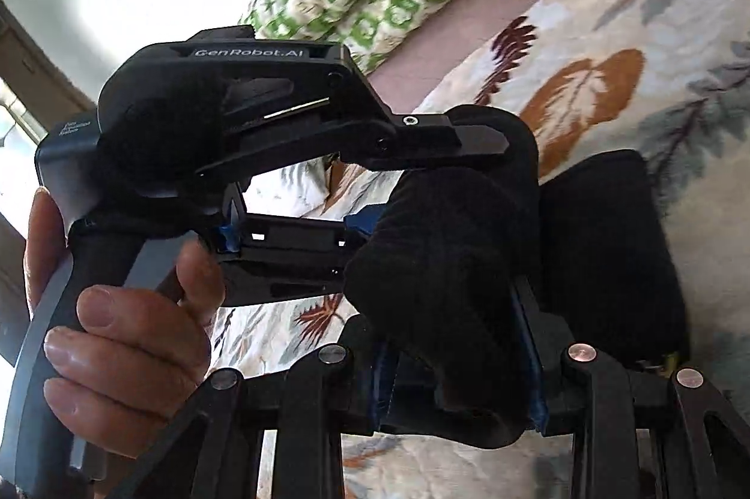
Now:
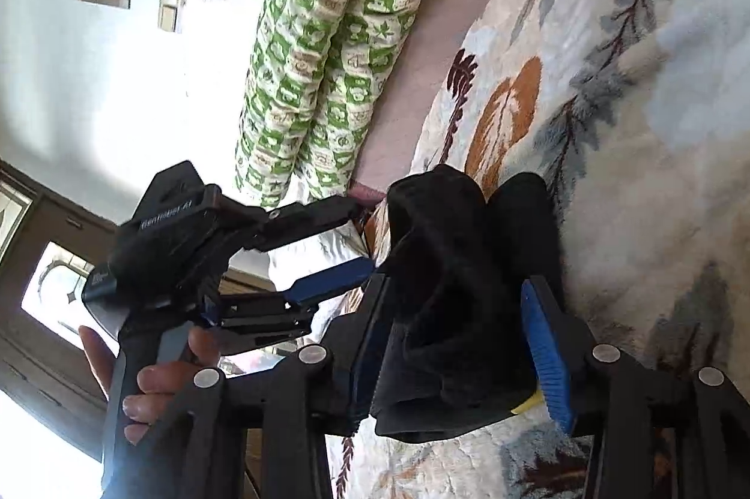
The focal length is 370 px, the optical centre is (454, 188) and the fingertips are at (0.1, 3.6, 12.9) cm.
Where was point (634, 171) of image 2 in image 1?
out of view
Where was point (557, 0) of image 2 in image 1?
[671, 9]
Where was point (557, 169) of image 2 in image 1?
[662, 162]
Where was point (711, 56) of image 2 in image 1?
out of view
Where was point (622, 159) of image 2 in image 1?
out of view
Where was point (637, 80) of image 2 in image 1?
out of view
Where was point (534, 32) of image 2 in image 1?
[634, 27]
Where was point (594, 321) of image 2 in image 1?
[708, 321]
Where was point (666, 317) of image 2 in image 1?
out of view
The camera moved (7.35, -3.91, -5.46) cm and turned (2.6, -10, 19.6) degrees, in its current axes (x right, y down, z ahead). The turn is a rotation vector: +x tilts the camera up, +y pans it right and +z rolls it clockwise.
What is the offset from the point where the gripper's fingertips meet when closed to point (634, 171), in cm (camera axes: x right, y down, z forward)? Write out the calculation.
Match in image 1: out of view, so can't triangulate
Depth by eye ≈ 15.3 cm
Right of the camera ≈ 8.2 cm
Down from the camera ≈ -0.8 cm
Offset = (right, down, depth) − fingertips = (8.2, -0.8, 15.3) − (0.1, 3.6, 12.9) = (8.1, -4.4, 2.4) cm
Between the fingers? no
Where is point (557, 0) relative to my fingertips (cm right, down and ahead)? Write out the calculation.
Match in image 1: (671, 9)
Lens distortion: too large to triangulate
Depth by eye ≈ 27.4 cm
Right of the camera ≈ 8.7 cm
Down from the camera ≈ -15.8 cm
Offset = (right, down, depth) − fingertips = (8.7, -15.8, 27.4) − (0.1, 3.6, 12.9) = (8.6, -19.4, 14.5) cm
Between the fingers? no
